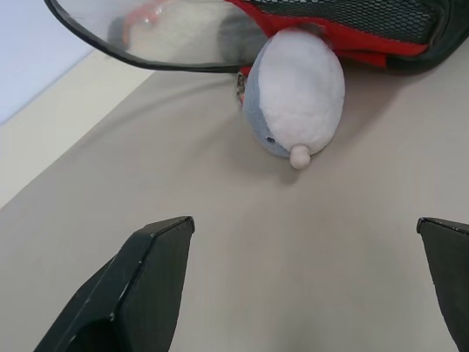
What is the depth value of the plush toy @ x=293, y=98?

The camera is separated from the plush toy @ x=293, y=98 by 207 millimeters.

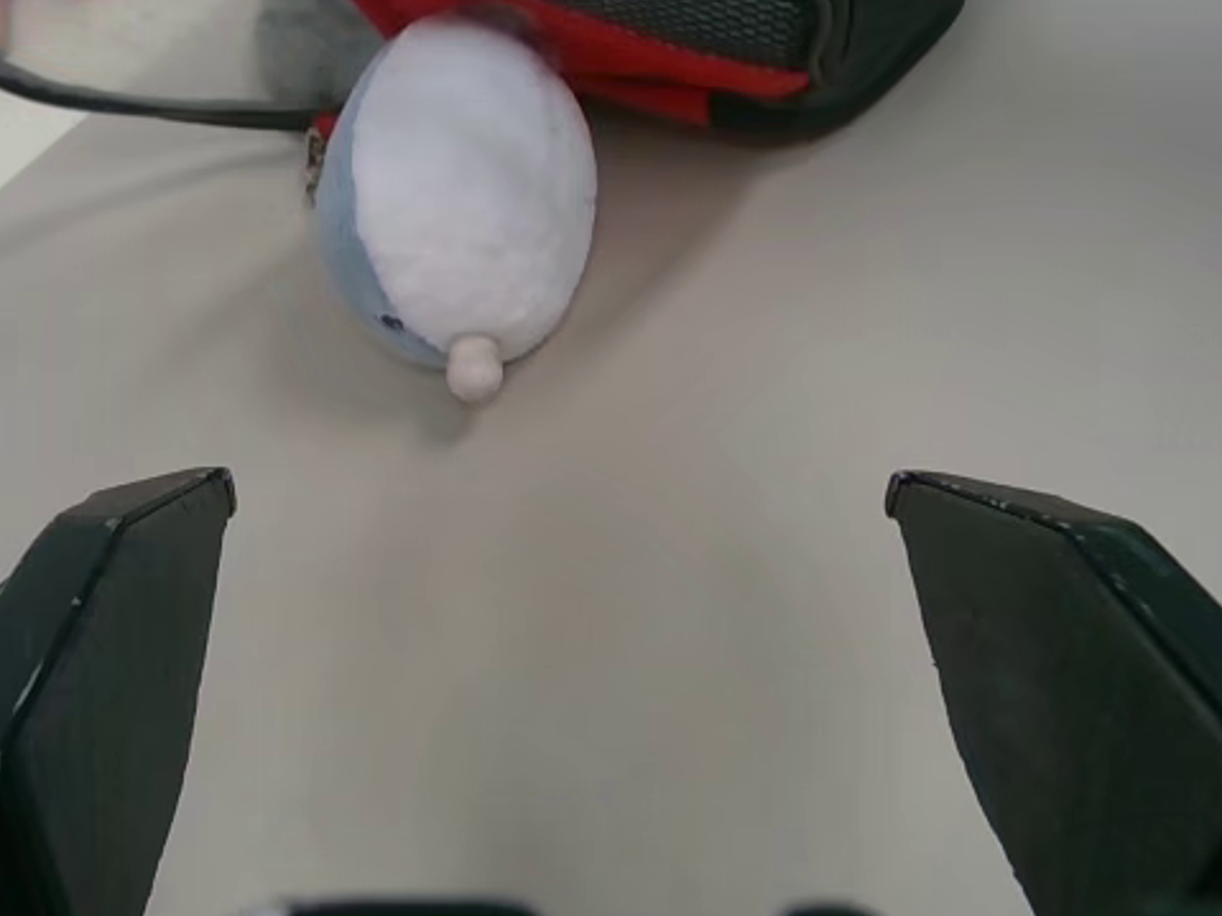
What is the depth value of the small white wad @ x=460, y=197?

The camera is separated from the small white wad @ x=460, y=197 by 222 millimeters.

